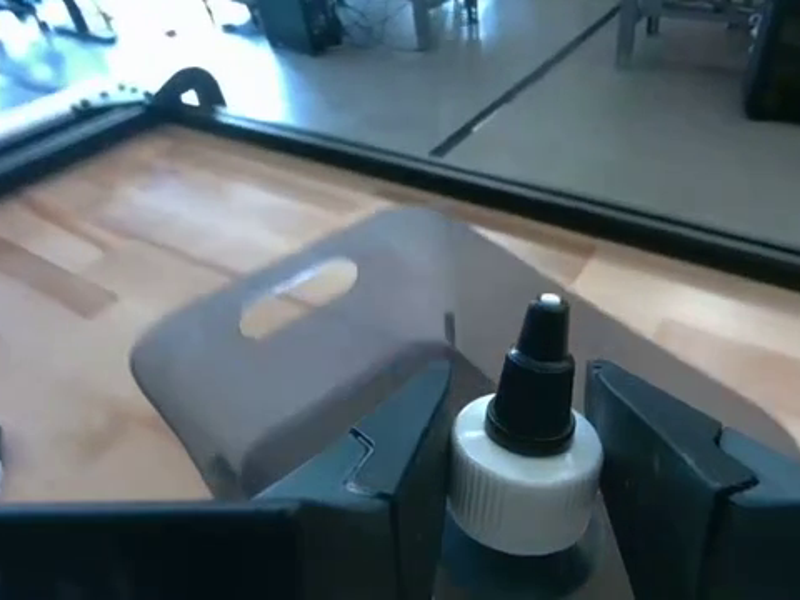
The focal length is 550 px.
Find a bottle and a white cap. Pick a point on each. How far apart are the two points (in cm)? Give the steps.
Bottle: pixel (527, 455), depth ≈ 8.8 cm
White cap: pixel (520, 497), depth ≈ 8.4 cm
Gap in the image plane ≈ 0.6 cm
Depth gap = 8.8 - 8.4 = 0.4 cm
Straight-line distance = sqrt(gap in the image plane^2 + depth gap^2) = sqrt(0.6^2 + 0.4^2) = 0.7 cm
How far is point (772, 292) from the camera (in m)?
0.312
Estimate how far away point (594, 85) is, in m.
2.501
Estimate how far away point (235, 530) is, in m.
0.033
